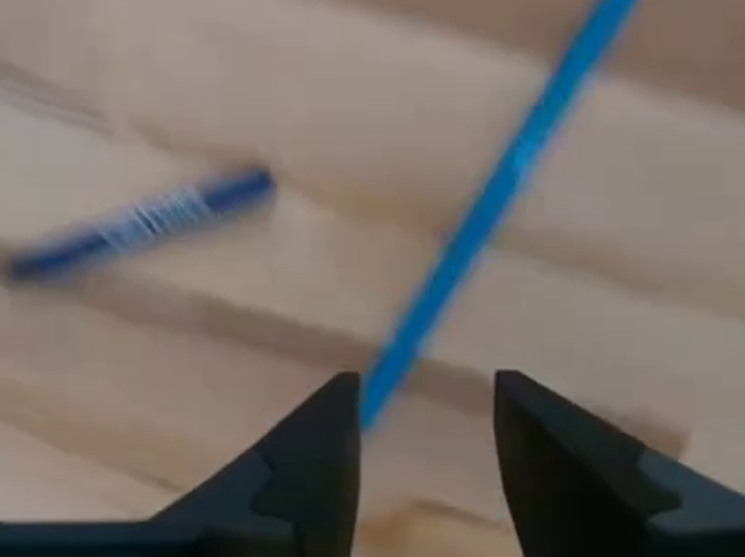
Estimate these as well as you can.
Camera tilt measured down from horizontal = 79 degrees
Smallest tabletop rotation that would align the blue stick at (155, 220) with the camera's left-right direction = 20 degrees
